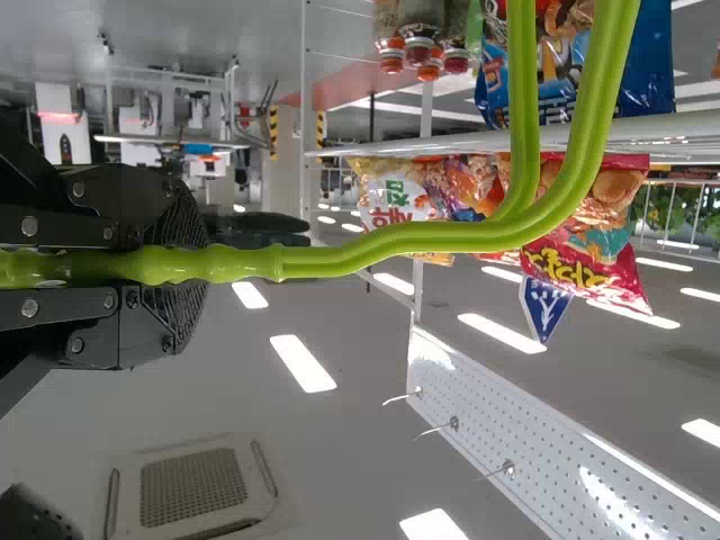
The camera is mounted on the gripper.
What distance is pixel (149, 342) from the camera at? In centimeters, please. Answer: 15.0 cm
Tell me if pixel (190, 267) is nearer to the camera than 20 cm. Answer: Yes
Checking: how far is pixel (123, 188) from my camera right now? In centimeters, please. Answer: 13.7 cm
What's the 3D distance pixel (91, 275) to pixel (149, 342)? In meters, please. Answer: 0.030 m
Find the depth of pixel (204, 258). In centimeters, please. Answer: 14.4 cm
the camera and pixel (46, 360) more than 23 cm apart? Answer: No
